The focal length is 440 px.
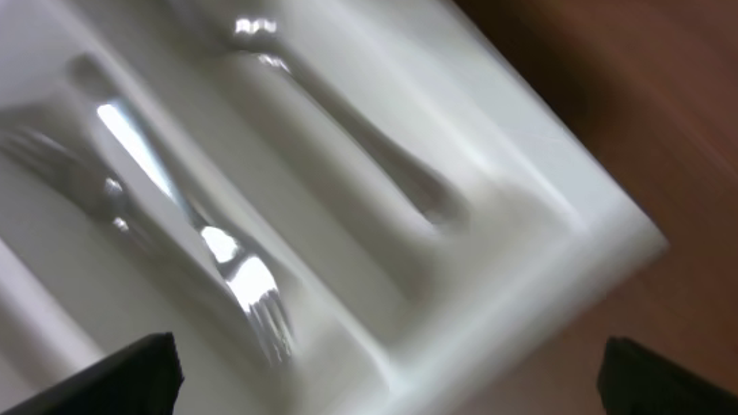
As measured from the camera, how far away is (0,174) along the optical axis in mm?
233

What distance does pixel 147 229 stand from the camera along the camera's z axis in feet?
0.83

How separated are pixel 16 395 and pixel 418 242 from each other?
251mm

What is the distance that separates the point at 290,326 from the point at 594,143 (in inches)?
7.33

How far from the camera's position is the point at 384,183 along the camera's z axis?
0.757ft

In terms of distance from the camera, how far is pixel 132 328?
0.752ft

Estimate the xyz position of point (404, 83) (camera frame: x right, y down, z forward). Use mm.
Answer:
(19, -64, 223)

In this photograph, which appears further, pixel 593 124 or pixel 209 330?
pixel 209 330

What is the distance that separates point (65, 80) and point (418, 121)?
20.1 centimetres

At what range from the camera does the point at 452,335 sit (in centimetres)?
18.2

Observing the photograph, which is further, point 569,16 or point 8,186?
point 8,186

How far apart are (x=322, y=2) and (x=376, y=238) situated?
0.416ft

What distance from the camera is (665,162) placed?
0.690 feet

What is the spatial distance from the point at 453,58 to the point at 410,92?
0.05 m

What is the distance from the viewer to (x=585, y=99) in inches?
8.39

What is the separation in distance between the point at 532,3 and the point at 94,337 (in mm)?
268

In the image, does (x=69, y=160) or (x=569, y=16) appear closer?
(x=569, y=16)

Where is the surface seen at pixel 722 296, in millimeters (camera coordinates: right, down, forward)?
(176, 44, 212)

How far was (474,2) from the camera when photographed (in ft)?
0.71

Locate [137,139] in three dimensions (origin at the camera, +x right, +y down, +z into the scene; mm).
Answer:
(-130, -39, 250)

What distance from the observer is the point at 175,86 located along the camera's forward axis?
223 mm
